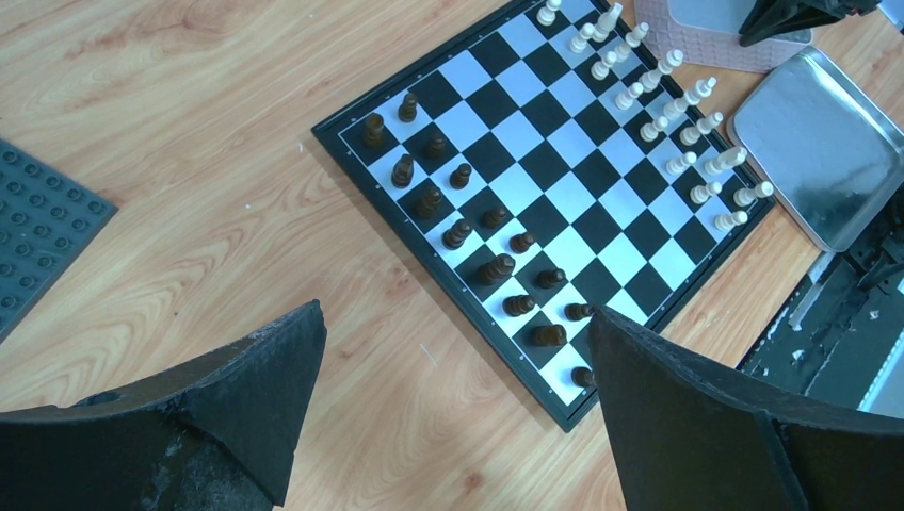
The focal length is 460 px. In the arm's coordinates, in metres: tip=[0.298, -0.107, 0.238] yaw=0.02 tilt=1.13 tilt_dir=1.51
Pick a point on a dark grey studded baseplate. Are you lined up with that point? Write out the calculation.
Dark grey studded baseplate: at (54, 213)
Where the gripper would land if lowered straight down: (404, 347)
Offset right in the picture ≈ -0.252 m
Offset up in the picture ≈ 0.086 m
Picture right, in the arm's axes = (cos(yaw), sin(yaw)) = (cos(0.02), sin(0.02)) = (1.000, 0.020)
Picture up, in the arm's axes = (-sin(yaw), cos(yaw)) = (-0.020, 1.000)
Move = offset right × picture right + offset up × picture up = -0.252 × (1.000, 0.020) + 0.086 × (-0.020, 1.000) = (-0.254, 0.081) m
Target = tip + move = (0.298, -0.107) + (-0.254, 0.081) = (0.044, -0.026) m
Length of the move = √((-0.254)² + 0.081²) = 0.267 m
Lined up (within 0.02 m)? 0.267 ≥ 0.02, so no
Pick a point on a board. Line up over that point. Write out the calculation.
Board: at (526, 116)
Where the gripper would land if lowered straight down: (404, 347)
Offset right in the picture ≈ 0.097 m
Offset up in the picture ≈ 0.203 m
Picture right, in the arm's axes = (cos(yaw), sin(yaw)) = (cos(0.02), sin(0.02)) = (1.000, 0.020)
Picture up, in the arm's axes = (-sin(yaw), cos(yaw)) = (-0.020, 1.000)
Move = offset right × picture right + offset up × picture up = 0.097 × (1.000, 0.020) + 0.203 × (-0.020, 1.000) = (0.093, 0.205) m
Target = tip + move = (0.298, -0.107) + (0.093, 0.205) = (0.391, 0.098) m
Length of the move = √(0.093² + 0.205²) = 0.225 m
Lined up before the move (within 0.02 m)? 0.225 ≥ 0.02, so no
